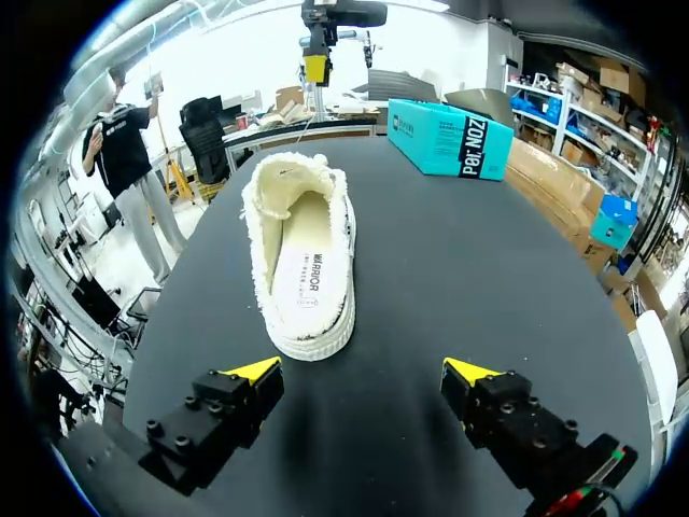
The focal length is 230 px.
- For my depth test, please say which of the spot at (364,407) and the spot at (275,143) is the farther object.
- It's the spot at (275,143).
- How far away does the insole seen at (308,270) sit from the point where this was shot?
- 0.207 m.
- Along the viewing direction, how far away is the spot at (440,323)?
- The depth is 0.198 m.
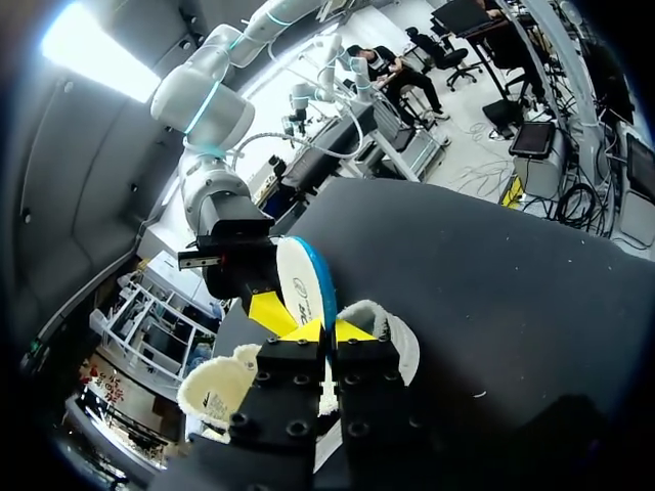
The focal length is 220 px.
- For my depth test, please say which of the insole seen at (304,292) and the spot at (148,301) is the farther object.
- It's the spot at (148,301).
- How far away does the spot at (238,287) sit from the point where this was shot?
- 0.168 m.
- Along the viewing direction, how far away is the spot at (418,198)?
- The depth is 0.258 m.
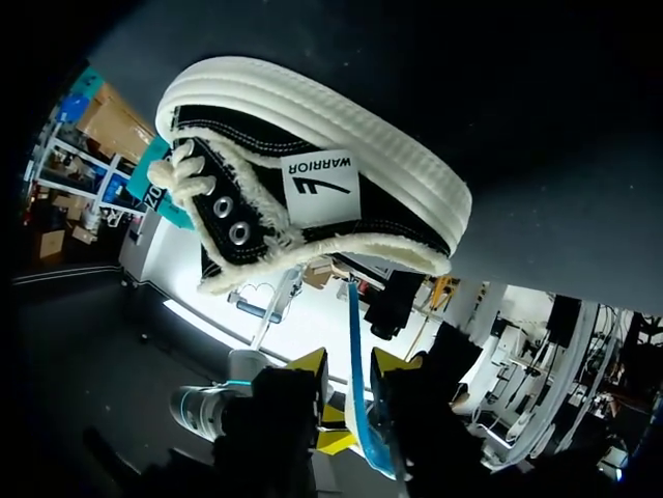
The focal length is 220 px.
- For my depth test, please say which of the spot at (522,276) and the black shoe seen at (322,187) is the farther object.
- It's the spot at (522,276).
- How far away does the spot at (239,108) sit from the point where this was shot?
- 0.083 m.
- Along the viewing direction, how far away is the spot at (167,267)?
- The depth is 2.550 m.
